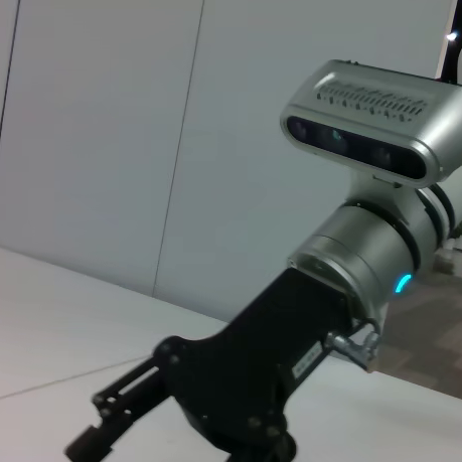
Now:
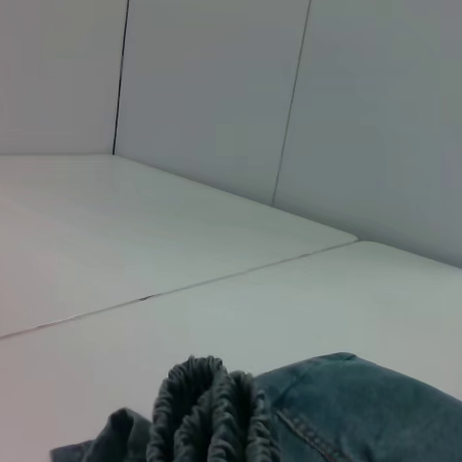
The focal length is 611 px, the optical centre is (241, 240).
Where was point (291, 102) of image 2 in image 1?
[171, 190]
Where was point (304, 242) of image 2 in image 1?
[179, 333]
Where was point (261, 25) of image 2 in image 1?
[140, 115]
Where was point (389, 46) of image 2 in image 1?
[262, 139]
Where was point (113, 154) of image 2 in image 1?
out of view
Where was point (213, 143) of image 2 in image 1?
[92, 231]
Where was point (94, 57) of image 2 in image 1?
out of view
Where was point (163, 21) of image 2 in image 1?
[42, 109]
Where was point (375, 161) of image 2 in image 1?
[253, 249]
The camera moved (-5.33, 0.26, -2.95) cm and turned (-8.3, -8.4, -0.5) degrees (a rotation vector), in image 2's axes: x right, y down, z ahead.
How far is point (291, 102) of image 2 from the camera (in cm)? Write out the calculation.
Same point in image 1: (171, 190)
Lens distortion: small
Without the rotation = (171, 190) rotated by (8.3, 8.4, 0.5) degrees = (261, 99)
Disparity in x = 261 - 291 = -30 px
Pixels from centre = 261 - 241 = 20 px
Depth = (focal length * move right - pixels from centre * move ahead) / disparity = (611 * (-5.33) - 20 * (-2.95)) / (-30) = (-3256.63 - (-59)) / (-30) = -3197.63 / (-30) = 106.6 cm
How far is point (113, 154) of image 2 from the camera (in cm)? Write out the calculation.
Same point in image 1: out of view, so can't triangulate
Estimated depth ~ 133.7 cm
